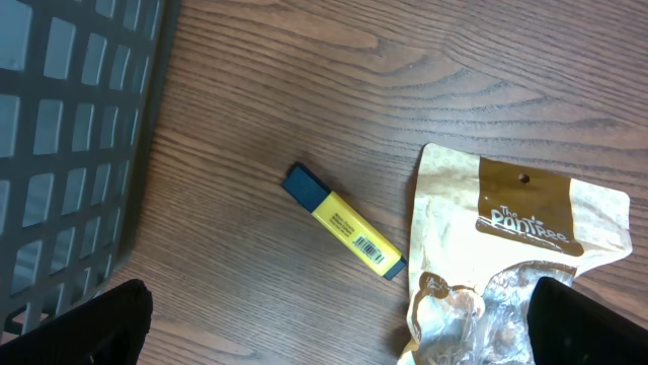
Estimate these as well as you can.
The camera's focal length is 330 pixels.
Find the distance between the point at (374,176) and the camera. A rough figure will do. 26 cm
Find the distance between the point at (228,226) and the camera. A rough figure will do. 28 cm
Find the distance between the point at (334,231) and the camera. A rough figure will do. 26 cm
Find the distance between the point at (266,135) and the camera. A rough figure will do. 27 cm
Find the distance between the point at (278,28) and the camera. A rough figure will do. 25 cm
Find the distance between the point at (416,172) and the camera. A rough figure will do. 26 cm
